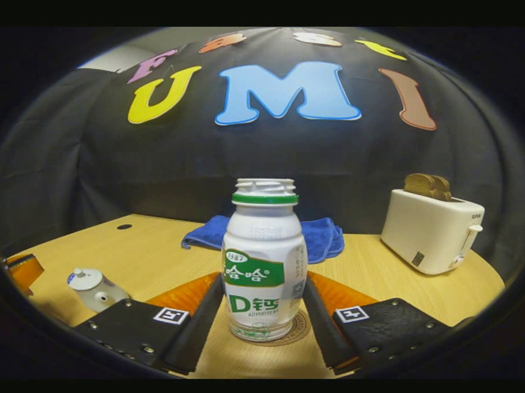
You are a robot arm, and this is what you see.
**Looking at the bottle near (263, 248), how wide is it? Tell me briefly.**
Around 5.5 cm, I'd say.

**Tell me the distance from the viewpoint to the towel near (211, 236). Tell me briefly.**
38.4 cm from the camera.

